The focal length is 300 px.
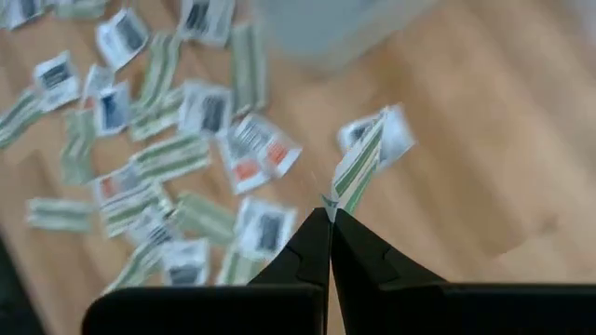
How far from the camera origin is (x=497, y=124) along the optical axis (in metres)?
0.24

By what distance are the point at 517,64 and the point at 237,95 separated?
0.795ft

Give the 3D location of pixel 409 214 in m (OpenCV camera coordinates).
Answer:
(0.090, 0.040, 0.258)

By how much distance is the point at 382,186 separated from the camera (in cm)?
26.3

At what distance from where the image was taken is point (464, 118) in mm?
248

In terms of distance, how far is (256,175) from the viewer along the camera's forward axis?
0.944 feet

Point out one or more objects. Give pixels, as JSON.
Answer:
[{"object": "strip", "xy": [337, 197]}]

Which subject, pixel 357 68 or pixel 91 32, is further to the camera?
pixel 91 32

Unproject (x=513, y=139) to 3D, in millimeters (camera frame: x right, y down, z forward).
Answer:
(168, -23, 241)

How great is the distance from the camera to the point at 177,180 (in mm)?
304

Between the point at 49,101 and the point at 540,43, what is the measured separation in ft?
1.60

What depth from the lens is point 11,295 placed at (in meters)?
0.35

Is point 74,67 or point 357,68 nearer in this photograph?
point 357,68

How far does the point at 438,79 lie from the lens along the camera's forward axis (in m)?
0.25

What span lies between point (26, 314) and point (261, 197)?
12.53 inches

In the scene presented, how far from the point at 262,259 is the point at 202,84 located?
18.1cm

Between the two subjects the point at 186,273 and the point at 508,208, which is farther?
the point at 186,273

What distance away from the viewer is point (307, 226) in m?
0.09
